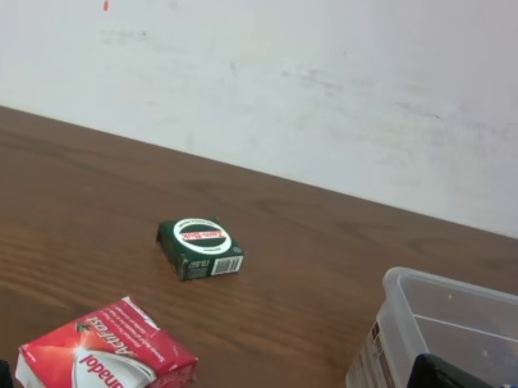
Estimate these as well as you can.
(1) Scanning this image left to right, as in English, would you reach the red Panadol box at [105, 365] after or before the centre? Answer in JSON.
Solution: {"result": "before"}
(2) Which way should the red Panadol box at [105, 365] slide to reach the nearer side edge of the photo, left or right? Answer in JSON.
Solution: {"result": "left"}
